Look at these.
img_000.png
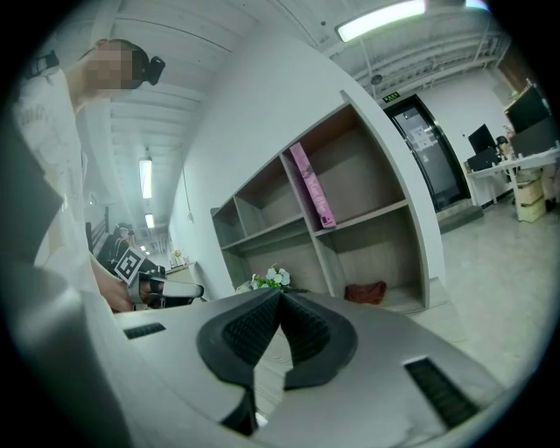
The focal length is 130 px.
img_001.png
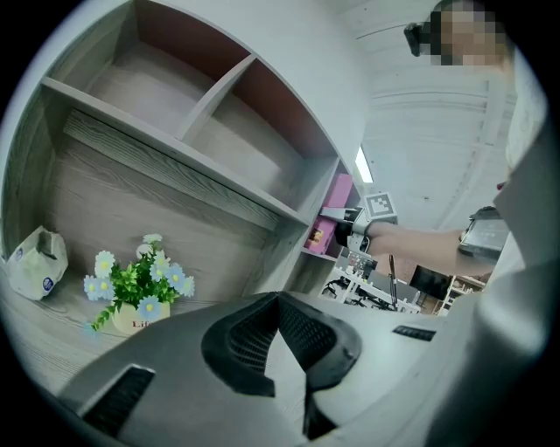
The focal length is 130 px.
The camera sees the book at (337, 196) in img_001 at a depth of 377mm.
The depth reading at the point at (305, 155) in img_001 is 424mm.
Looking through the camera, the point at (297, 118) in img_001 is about 277mm away.
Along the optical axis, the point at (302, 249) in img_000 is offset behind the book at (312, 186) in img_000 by 262mm.
